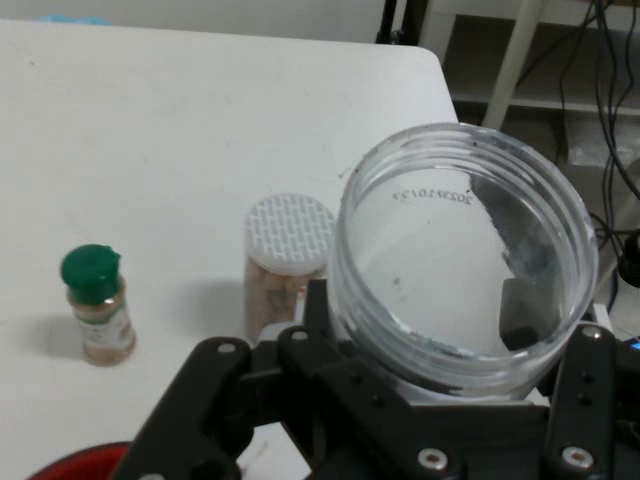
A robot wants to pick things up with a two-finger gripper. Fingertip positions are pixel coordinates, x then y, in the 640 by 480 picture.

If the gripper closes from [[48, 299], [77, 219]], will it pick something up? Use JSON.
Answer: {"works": false, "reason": "slips"}

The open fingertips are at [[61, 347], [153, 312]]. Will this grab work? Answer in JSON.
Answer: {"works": false, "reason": "misses"}

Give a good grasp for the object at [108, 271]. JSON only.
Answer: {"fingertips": [[51, 305], [141, 279]]}

